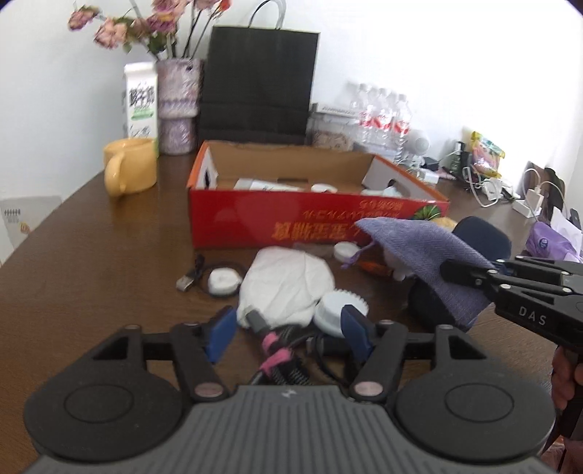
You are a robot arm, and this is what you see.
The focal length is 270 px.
**Question:** Out of the spot at pixel (165, 292) and the spot at pixel (457, 38), which one is the farther away?
**Answer:** spot at pixel (457, 38)

**Question:** Is the spot at pixel (353, 137) nearer than 300 millimeters to the camera or not? Yes or no?
**Answer:** No

**Question:** How far is the spot at pixel (401, 402) from me, looking through this camera? In millimetres, please. Digits only.
**Answer:** 52

**Question:** Is the spot at pixel (369, 122) in front of the spot at pixel (466, 325), as seen from the camera? Yes or no?
**Answer:** No

**Question:** If I'm looking through this camera, how far away is the spot at pixel (290, 252)? In millimetres, please. Digits only.
**Answer:** 272

